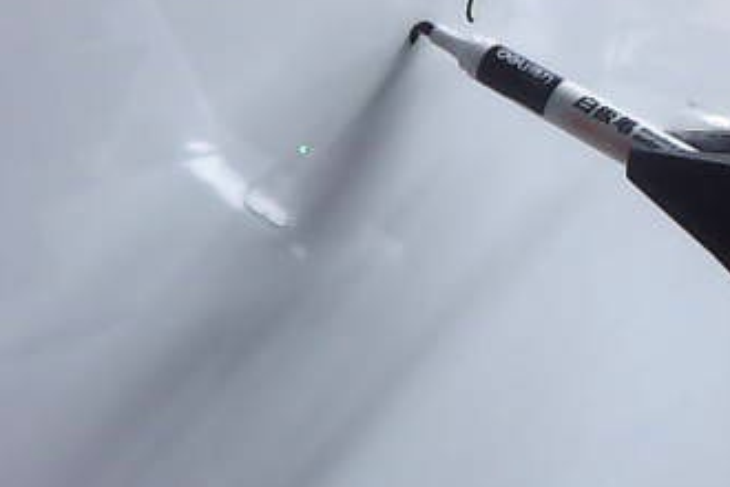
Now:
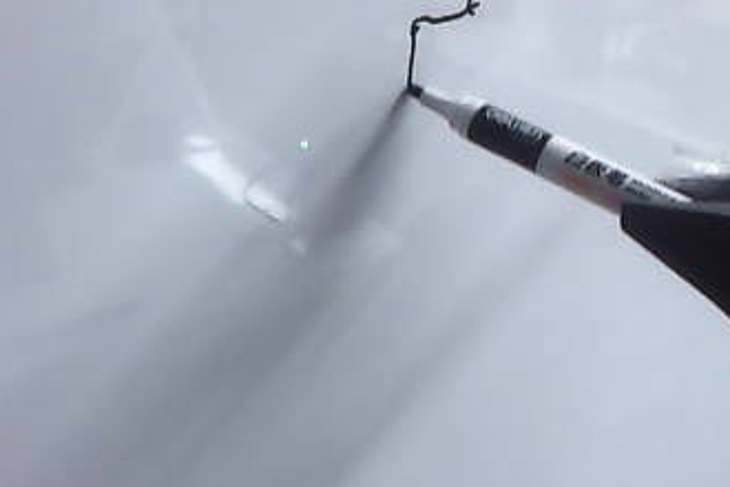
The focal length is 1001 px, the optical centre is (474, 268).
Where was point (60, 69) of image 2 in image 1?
[59, 73]
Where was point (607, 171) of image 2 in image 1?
moved
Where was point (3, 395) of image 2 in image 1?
[0, 398]
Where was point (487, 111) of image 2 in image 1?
moved
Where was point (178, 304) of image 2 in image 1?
[176, 307]
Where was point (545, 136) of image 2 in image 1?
moved
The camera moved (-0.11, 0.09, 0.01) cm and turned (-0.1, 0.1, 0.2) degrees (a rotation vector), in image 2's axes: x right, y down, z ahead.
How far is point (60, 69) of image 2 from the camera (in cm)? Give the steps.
In image 1: (59, 73)
Lens distortion: small
Corrected for the turn = (59, 73) rotated by (0.1, -0.1, -0.2) degrees = (56, 72)
Disparity in x = 56 − 60 = -4 px, too small to triangulate
Depth ≈ 27.3 cm
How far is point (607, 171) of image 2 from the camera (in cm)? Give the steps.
In image 1: it moved, so can't triangulate
Depth ≈ 32.5 cm
